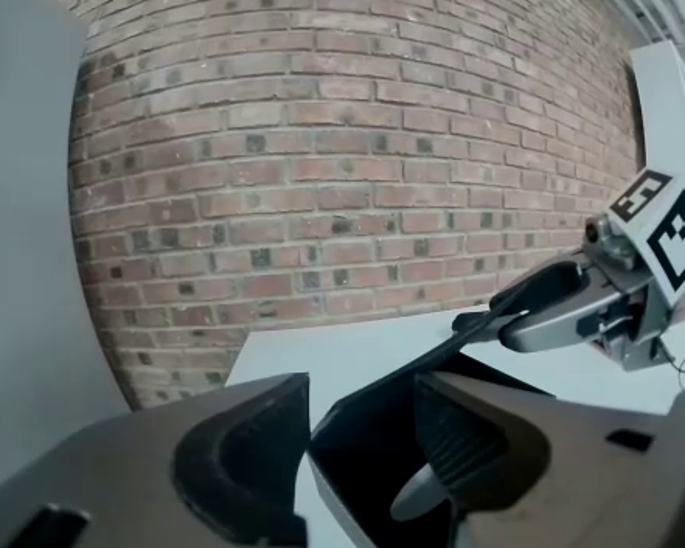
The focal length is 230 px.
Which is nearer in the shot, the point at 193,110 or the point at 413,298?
the point at 193,110

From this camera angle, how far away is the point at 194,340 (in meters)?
0.512

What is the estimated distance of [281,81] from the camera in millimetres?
383

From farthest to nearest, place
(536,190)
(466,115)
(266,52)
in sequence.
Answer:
(536,190) > (466,115) > (266,52)

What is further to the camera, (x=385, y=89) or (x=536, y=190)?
(x=536, y=190)

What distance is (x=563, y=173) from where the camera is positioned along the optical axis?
527 millimetres

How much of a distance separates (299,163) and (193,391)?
25.18 inches

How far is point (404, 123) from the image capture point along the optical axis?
43.9 centimetres

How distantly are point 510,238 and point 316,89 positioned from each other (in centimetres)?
62.3

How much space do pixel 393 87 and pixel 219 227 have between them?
48.4 cm

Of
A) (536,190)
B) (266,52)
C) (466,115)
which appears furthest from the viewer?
(536,190)

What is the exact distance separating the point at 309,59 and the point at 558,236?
0.882 m

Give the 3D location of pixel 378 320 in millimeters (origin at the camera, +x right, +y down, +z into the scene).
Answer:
(85, 114, 555)

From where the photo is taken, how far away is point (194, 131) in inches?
15.26

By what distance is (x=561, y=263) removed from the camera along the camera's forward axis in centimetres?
17.4

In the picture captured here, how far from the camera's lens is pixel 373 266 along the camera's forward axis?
1.715 ft

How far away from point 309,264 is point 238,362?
0.798 ft

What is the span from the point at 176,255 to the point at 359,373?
17.61 inches

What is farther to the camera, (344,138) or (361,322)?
(361,322)

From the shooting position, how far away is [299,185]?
1.487 ft

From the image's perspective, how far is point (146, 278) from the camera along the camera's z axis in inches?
17.92

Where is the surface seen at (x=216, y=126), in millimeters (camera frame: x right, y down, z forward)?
(-261, -295, 392)

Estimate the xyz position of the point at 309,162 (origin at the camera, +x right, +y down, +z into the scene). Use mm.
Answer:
(-69, -227, 442)
